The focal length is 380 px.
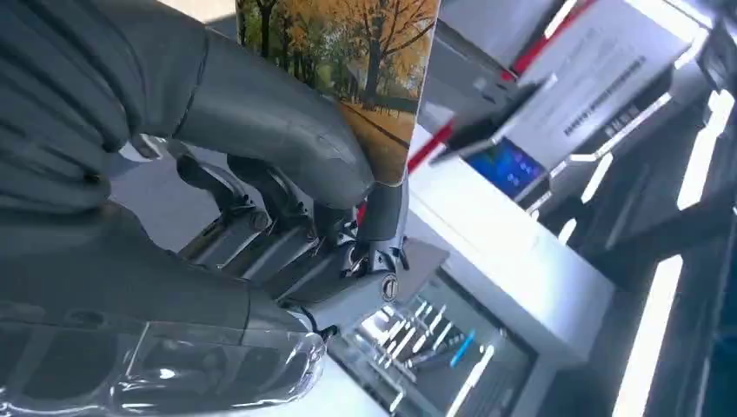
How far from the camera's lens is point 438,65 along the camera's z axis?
1423 millimetres
